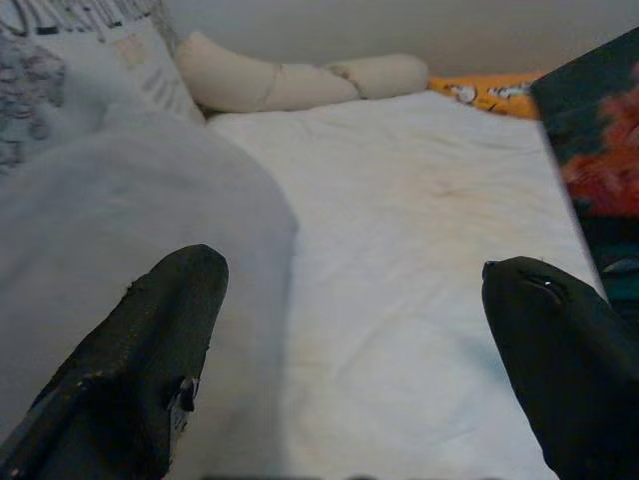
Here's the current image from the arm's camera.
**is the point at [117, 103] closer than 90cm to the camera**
Yep.

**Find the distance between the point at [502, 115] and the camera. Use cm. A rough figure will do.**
100cm.

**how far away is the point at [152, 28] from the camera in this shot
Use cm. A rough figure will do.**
79cm.

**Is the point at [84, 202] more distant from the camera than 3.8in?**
Yep.

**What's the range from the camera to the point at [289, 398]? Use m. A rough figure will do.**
0.33m.

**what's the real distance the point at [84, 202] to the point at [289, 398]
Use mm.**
212mm.

